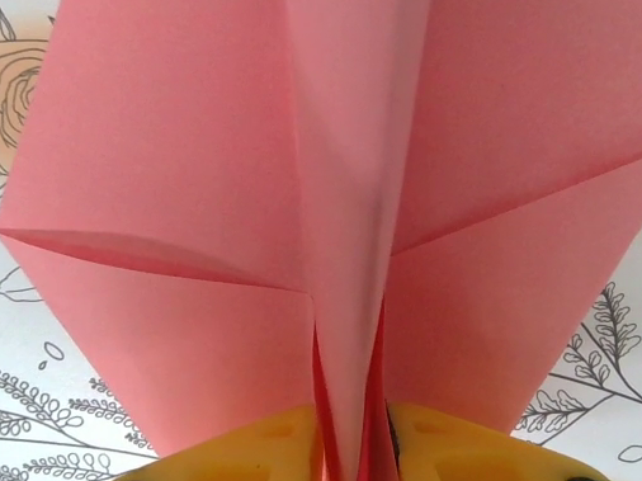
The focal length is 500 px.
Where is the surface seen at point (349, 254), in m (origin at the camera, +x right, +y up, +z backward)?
(0.005, -0.002, -0.081)

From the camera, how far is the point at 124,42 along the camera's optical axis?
0.08 m

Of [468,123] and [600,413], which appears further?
[600,413]

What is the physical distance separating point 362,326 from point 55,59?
0.06 meters

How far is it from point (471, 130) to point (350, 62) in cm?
2.2

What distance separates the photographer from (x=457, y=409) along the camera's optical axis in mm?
89

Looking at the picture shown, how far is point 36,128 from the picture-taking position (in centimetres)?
7.9

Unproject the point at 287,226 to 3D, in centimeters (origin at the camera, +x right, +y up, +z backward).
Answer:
(-0.5, 0.2, -8.3)

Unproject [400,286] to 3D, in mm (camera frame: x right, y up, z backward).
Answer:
(13, -8, -82)

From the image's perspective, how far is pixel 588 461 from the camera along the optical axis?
0.347 ft

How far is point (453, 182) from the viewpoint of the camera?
0.260 feet

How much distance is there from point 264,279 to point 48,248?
34 millimetres

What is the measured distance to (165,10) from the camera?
76mm

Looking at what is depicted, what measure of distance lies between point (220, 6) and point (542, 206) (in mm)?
61

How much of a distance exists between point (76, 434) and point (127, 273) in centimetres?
4.7

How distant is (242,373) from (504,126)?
0.06 metres

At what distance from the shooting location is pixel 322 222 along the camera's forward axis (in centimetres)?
8.2

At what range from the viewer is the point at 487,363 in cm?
8.7

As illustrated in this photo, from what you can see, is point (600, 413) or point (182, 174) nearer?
point (182, 174)

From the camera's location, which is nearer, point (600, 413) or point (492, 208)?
point (492, 208)

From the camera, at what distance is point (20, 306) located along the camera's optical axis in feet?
0.33
